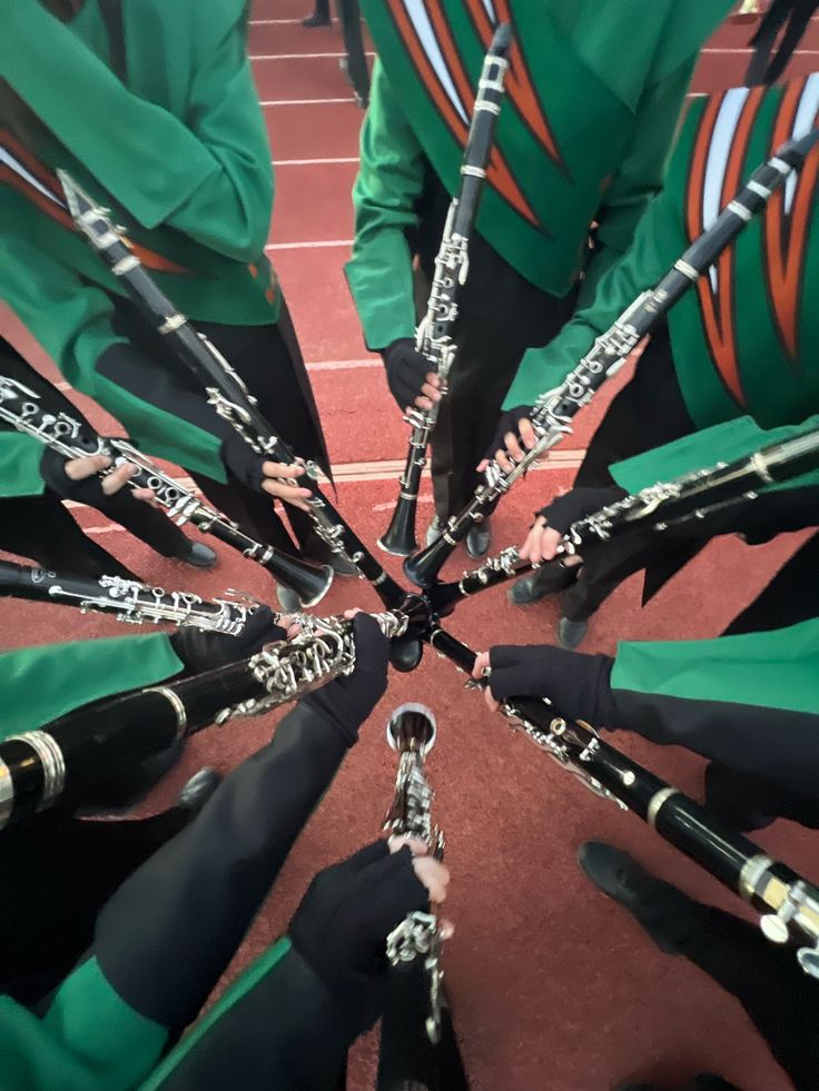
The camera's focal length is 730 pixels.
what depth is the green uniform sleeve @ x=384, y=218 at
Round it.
106 centimeters from the camera.
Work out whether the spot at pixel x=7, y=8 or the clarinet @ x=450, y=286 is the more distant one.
I'd go with the clarinet @ x=450, y=286.
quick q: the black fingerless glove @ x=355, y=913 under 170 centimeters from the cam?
Yes
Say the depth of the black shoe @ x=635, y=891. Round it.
About 108 centimeters.
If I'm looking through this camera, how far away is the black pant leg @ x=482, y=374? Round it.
Maybe 122 centimeters.
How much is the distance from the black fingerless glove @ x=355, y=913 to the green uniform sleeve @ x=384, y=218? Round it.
Straight line: 90 centimeters.
